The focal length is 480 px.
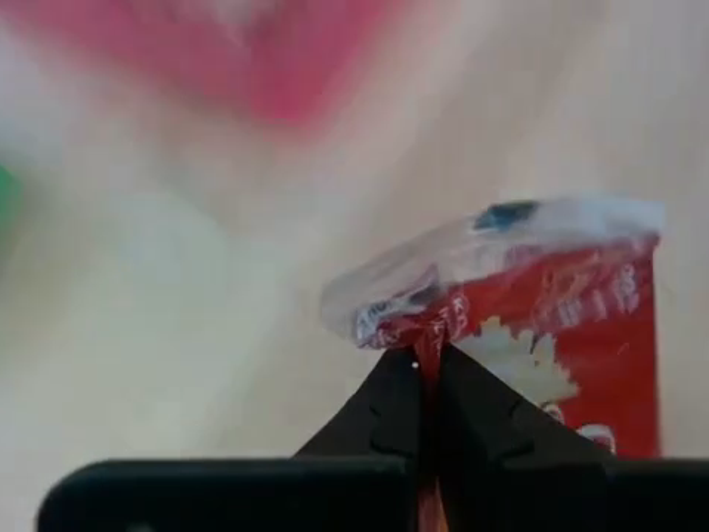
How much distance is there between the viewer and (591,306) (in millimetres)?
116

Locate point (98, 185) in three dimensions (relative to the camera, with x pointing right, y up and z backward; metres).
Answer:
(-0.125, 0.039, -0.238)

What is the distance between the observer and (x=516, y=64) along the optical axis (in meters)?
0.221

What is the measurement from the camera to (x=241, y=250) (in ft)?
0.709

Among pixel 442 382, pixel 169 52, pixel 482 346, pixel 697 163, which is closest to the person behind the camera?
pixel 442 382

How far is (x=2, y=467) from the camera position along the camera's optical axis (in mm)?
205

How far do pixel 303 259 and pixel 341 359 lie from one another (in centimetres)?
4.7

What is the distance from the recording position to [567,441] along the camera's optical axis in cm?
6.1

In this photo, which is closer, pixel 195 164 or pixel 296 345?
pixel 296 345

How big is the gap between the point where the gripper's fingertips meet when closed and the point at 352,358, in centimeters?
8.9

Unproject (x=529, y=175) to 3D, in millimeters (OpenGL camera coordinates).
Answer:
(76, 39, -205)

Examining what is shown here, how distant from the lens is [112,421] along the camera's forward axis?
0.667 feet

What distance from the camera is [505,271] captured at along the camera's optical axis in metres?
0.107

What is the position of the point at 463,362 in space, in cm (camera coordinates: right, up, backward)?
(2.1, -1.8, -9.0)

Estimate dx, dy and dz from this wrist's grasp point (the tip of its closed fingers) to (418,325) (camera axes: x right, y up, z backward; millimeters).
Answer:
(-1, 8, 11)

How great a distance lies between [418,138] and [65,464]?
20.6 centimetres

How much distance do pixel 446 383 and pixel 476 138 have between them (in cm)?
15.8

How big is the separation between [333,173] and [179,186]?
2.92 inches

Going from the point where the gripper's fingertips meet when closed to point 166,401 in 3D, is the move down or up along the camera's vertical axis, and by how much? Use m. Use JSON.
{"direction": "down", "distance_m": 0.036}

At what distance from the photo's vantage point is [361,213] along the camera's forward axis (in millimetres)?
212

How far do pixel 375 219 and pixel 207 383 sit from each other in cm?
9.9

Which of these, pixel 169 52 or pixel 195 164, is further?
pixel 169 52

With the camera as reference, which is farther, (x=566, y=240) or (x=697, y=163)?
(x=697, y=163)

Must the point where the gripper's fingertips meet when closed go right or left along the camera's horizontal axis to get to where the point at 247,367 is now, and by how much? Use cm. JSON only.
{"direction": "left", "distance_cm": 5.9}

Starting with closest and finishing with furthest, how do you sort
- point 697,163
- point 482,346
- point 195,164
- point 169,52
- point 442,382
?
point 442,382
point 482,346
point 697,163
point 195,164
point 169,52

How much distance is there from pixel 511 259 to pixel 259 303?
12.7cm

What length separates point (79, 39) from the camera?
0.267m
